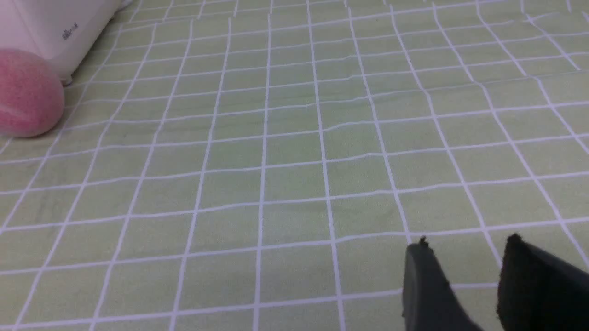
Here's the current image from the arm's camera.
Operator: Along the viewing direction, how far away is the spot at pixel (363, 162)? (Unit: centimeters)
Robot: 32 centimeters.
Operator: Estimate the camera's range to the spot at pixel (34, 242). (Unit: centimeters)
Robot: 30 centimeters.
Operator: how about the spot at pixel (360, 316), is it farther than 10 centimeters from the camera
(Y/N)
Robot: Y.
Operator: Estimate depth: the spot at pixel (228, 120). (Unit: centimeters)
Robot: 38 centimeters.
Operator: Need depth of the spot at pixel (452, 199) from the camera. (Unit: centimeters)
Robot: 28 centimeters.
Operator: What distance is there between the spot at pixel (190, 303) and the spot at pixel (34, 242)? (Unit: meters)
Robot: 0.13 meters.
